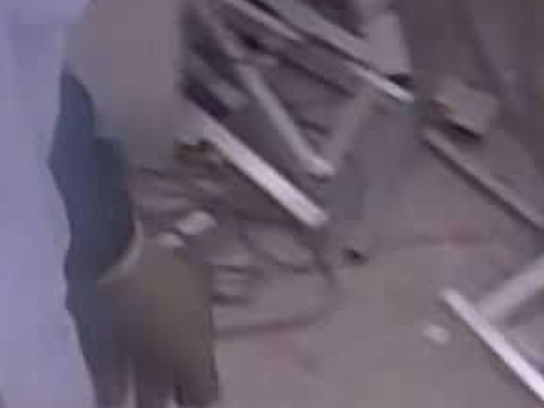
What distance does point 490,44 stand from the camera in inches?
90.07

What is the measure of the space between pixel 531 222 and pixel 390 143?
259mm

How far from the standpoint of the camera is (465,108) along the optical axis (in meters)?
2.192

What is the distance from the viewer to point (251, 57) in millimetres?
2143

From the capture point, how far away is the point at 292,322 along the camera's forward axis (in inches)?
74.03

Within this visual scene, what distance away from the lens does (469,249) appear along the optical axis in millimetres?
1996

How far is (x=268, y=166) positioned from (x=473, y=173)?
331mm

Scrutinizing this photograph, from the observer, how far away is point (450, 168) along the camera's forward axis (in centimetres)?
211.6

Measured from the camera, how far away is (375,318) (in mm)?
1911

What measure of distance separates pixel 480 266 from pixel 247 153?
37.7cm

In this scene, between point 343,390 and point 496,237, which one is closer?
point 343,390

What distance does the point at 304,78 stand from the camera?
7.078 ft

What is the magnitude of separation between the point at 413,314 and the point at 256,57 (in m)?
0.513

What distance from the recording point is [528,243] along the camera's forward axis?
1995mm

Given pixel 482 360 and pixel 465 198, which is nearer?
pixel 482 360

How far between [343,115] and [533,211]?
0.331 meters

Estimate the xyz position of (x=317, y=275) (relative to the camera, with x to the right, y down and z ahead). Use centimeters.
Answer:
(6.4, 10.2, 193.1)

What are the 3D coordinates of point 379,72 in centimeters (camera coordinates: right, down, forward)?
(17.3, -21.5, 222.1)

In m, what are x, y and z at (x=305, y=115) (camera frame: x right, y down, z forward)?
(0.051, -0.137, 2.094)

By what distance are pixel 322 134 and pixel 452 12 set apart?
0.386 m
